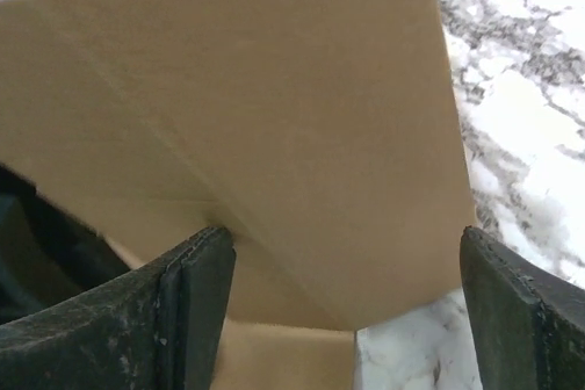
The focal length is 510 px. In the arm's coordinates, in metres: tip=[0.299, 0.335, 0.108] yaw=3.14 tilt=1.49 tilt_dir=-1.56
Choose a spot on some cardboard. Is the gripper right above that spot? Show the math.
Cardboard: pixel (206, 85)
Going straight down, the gripper lands at: (408, 334)
Error right in the picture ≈ -0.010 m
Error up in the picture ≈ 0.005 m
Picture right, in the arm's axes = (cos(yaw), sin(yaw)) = (cos(3.14), sin(3.14)) = (-1.000, 0.002)
Picture up, in the arm's axes = (-sin(yaw), cos(yaw)) = (-0.002, -1.000)
Move = error right × picture right + error up × picture up = -0.010 × (-1.000, 0.002) + 0.005 × (-0.002, -1.000) = (0.010, -0.005) m
Target = tip + move = (0.299, 0.335) + (0.010, -0.005) = (0.309, 0.330) m
Distance to move = √(0.010² + (-0.005)²) = 0.011 m
Lined up (within 0.02 m)? 0.011 < 0.02, so yes
